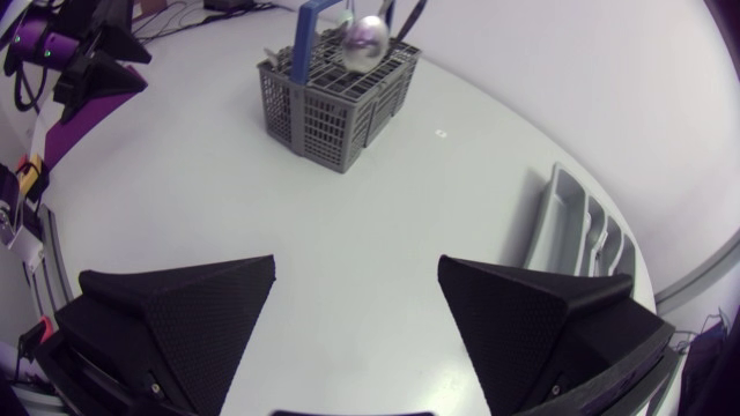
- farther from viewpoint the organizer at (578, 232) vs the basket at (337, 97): The organizer.
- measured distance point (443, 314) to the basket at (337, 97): 10.3 in.
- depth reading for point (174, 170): 12.4 in.
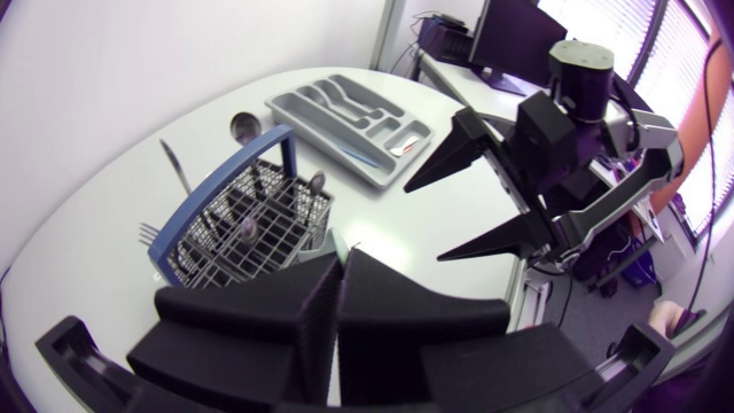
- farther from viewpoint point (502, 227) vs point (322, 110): Point (322, 110).
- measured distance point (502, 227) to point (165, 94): 29.4 in.
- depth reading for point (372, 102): 28.6 in.
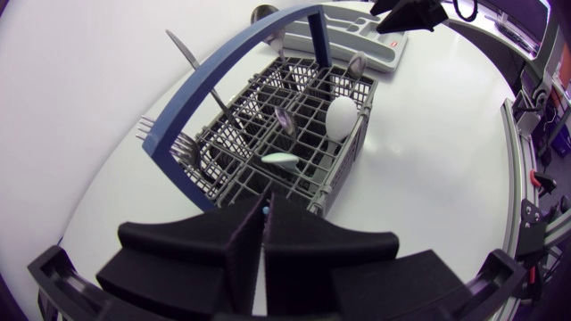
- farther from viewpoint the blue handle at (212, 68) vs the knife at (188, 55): The knife.
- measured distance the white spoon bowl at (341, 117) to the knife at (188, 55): 5.8 in.
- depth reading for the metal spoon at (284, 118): 6.4 in.
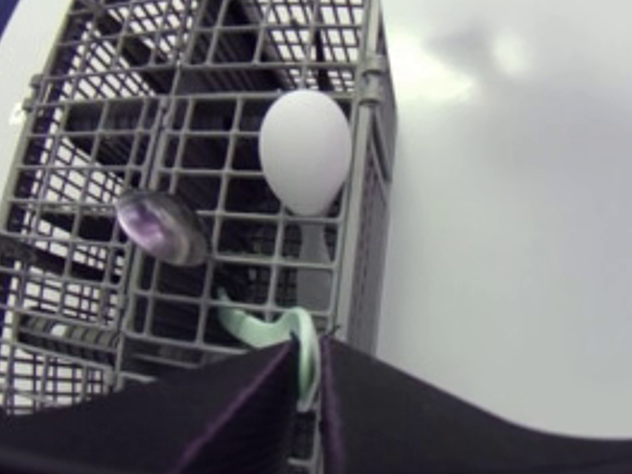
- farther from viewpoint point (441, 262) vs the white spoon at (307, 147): Point (441, 262).
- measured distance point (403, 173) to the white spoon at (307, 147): 5.9 in.
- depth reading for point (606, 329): 9.7 in.
